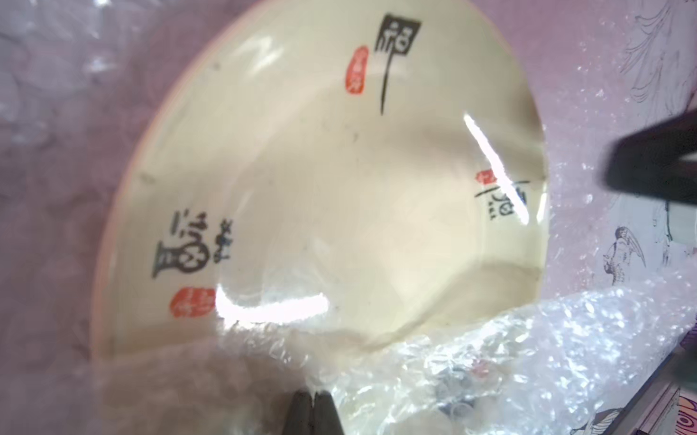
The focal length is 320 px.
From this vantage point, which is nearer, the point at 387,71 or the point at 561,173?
the point at 387,71

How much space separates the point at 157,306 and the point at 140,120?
0.039 m

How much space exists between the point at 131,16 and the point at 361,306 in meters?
0.092

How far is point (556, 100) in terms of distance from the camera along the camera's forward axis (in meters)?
0.180

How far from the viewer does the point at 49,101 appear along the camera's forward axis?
0.056 meters

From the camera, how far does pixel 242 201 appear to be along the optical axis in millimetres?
77

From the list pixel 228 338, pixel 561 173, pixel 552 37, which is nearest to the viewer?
pixel 228 338

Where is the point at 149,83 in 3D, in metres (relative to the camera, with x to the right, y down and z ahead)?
(-0.043, -0.027, 0.066)

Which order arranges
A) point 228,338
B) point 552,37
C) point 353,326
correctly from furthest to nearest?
1. point 552,37
2. point 353,326
3. point 228,338

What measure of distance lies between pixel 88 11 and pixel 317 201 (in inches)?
2.46

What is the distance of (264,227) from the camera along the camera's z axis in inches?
3.22

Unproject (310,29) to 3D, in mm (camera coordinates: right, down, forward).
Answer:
(-10, -42, 77)

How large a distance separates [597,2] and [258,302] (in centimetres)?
24.0

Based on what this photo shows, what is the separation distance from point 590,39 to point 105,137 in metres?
0.243

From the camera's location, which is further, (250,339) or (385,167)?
(385,167)

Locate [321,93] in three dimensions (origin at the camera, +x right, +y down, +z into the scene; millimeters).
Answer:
(-8, -31, 85)

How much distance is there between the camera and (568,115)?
0.625 feet

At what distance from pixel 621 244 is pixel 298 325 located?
296mm

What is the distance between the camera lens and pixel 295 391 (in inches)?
3.53

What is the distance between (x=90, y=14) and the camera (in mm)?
59

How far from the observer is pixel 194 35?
7.0 centimetres

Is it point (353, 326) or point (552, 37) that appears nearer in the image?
point (353, 326)

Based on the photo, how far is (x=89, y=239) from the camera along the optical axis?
6.2cm
